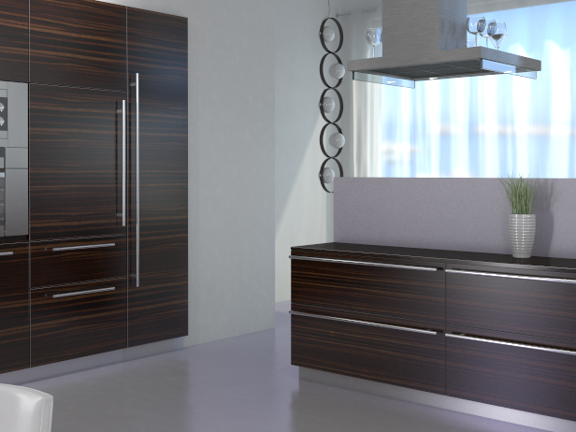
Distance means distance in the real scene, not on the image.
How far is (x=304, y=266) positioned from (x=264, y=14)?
102 inches

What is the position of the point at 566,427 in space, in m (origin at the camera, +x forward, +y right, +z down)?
(4.38, 1.41, 1.07)

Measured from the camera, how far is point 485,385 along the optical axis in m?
4.58

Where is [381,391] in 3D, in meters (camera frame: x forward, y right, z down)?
(5.07, 0.55, 1.05)

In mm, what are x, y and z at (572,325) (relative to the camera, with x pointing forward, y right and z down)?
(4269, 1416, 545)

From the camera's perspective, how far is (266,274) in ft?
23.2

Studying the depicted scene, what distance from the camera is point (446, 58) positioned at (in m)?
5.22

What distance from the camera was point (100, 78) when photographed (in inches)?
218

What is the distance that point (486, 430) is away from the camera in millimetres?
4419

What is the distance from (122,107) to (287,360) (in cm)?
213

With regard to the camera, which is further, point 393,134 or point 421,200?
point 393,134

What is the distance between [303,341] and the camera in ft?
17.5

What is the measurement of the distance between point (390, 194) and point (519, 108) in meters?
3.08

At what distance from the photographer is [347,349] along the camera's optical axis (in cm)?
514

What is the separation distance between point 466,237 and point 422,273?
1.66ft

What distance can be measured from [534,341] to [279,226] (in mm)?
4397

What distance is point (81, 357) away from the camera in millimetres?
5570

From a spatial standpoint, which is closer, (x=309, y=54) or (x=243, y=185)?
(x=243, y=185)

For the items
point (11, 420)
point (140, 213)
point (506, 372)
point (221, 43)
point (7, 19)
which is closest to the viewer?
point (11, 420)

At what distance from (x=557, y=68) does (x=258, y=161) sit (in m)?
2.97

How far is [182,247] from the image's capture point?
620cm

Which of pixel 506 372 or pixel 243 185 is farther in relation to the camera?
pixel 243 185

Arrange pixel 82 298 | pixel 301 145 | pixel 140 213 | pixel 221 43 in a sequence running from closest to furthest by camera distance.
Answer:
pixel 82 298
pixel 140 213
pixel 221 43
pixel 301 145
